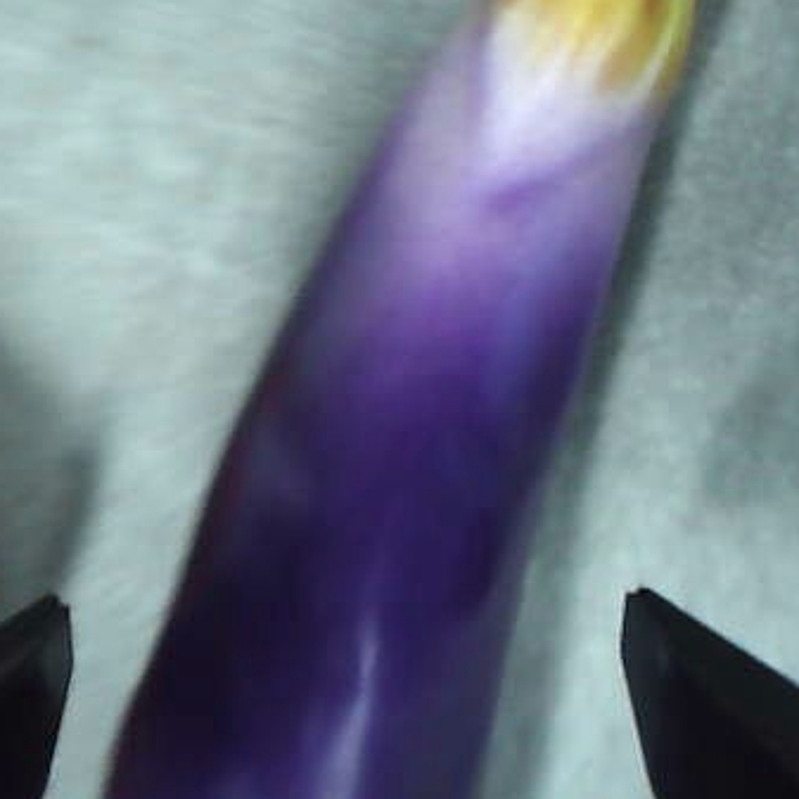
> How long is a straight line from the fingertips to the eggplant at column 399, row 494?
2.3 centimeters
